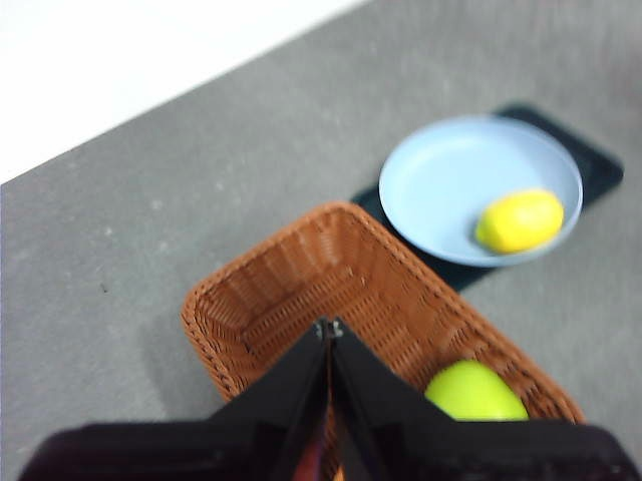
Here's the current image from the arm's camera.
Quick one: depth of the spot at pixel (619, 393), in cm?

36.9 cm

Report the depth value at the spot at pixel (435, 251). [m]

0.444 m

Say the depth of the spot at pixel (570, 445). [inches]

2.1 in

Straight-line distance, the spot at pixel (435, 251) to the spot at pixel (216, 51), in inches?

19.0 in

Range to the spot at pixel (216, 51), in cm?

70.0 cm

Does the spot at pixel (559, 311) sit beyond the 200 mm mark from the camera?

yes

